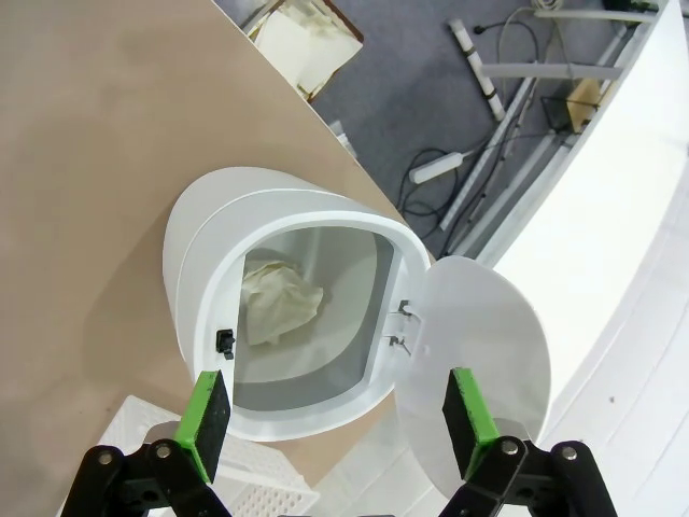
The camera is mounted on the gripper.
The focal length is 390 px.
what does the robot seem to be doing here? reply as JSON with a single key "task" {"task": "putting trash in a bin or taking it out"}
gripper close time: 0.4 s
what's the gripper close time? 0.4 s
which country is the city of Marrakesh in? Marrakesh is in Morocco.
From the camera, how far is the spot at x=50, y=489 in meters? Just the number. 0.271
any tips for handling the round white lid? Swing it gently about its hinge and don't force it past where it stops.
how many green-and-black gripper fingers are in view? There are two.
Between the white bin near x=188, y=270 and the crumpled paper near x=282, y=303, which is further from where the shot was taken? crumpled paper
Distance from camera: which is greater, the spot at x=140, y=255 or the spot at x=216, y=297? spot at x=140, y=255
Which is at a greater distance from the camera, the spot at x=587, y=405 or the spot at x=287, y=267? spot at x=587, y=405
